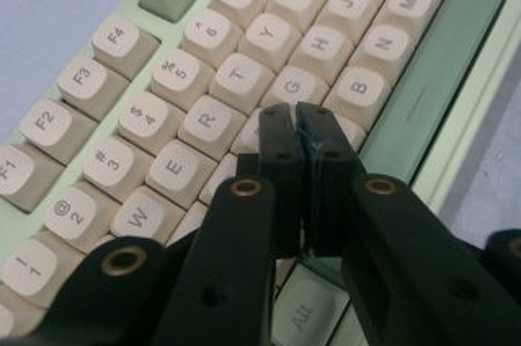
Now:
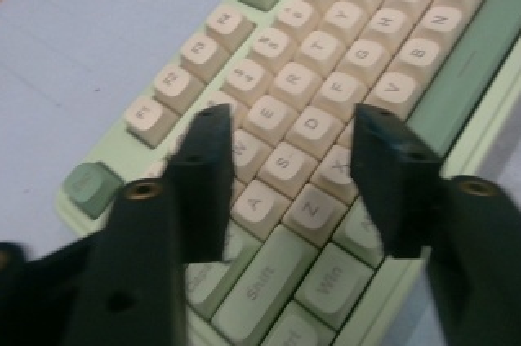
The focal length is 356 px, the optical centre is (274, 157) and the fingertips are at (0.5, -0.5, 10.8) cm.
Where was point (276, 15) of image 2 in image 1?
[184, 32]
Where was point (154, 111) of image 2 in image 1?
[22, 167]
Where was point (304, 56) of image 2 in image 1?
[221, 88]
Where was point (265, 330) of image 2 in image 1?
out of view
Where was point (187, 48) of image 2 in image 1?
[66, 76]
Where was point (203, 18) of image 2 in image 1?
[94, 29]
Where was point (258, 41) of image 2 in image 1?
[162, 68]
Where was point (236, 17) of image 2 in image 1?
[131, 33]
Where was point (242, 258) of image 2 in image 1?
out of view
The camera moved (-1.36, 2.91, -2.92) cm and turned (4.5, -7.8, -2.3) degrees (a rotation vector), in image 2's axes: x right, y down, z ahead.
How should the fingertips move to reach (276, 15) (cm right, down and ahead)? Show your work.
Same point in image 1: (184, 32)
Lens distortion: small
With the camera's turn undone = (184, 32) rotated by (-4.5, 7.8, 2.3) degrees = (240, 63)
Parallax in y = 63 - 15 = 48 px
Pixels from centre = 63 - 157 = -94 px
Depth = (focal length * move down - pixels from centre * move ahead) / parallax = (356 * 2.91 - (-94) * (-2.92)) / 48 = (1035.96 - 274.48) / 48 = 761.48 / 48 = 15.9 cm
Right of the camera = (x - centre x) * depth / focal length = (276 - 274) * 15.9 / 356 = 0.1 cm
Down from the camera = (y - centre y) * depth / focal length = (15 - 157) * 15.9 / 356 = -6.3 cm
From the fingertips = (right, down, depth) - fingertips = (0.1, -6.3, 15.9) - (0.5, -0.5, 10.8) = (-0.4, -5.8, 5.1) cm
If I closed now, would that point be between the fingertips? no
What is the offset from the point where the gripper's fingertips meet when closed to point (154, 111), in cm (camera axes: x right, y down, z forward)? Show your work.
Same point in image 1: (22, 167)
Lens distortion: small
With the camera's turn undone = (22, 167) rotated by (-4.5, 7.8, 2.3) degrees = (87, 185)
Parallax in y = 185 - 111 = 74 px
Pixels from centre = 185 - 157 = 28 px
Depth = (focal length * move down - pixels from centre * move ahead) / parallax = (356 * 2.91 - 28 * (-2.92)) / 74 = (1035.96 - (-81.76)) / 74 = 1117.72 / 74 = 15.1 cm
Right of the camera = (x - centre x) * depth / focal length = (154 - 274) * 15.1 / 356 = -5.1 cm
Down from the camera = (y - centre y) * depth / focal length = (111 - 157) * 15.1 / 356 = -2.0 cm
From the fingertips = (right, down, depth) - fingertips = (-5.1, -2.0, 15.1) - (0.5, -0.5, 10.8) = (-5.6, -1.5, 4.3) cm
If I closed now, would that point be between the fingertips? no
